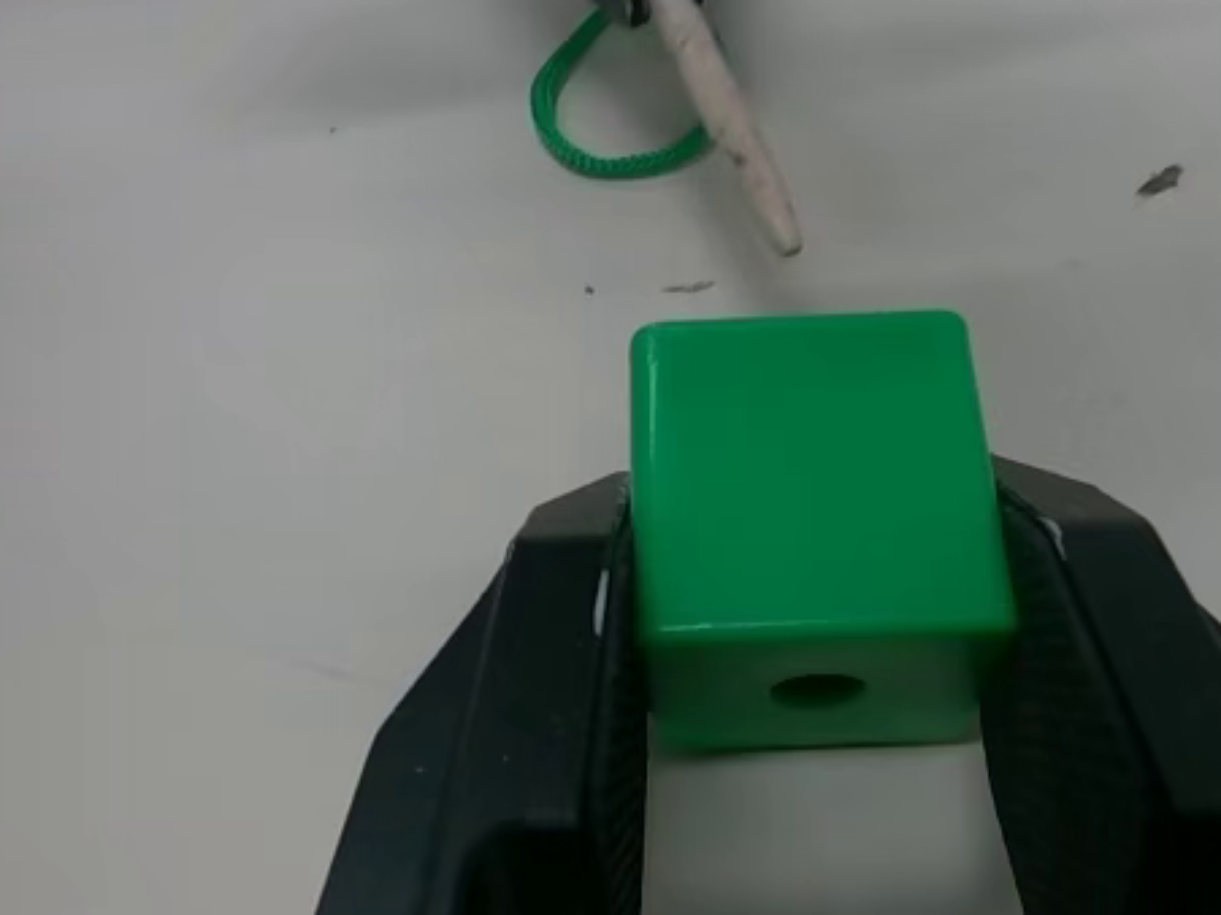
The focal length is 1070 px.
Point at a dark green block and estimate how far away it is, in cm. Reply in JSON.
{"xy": [813, 496], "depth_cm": 7.9}
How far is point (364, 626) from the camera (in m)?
0.102
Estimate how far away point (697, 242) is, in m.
0.122
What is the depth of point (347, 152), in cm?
13.5
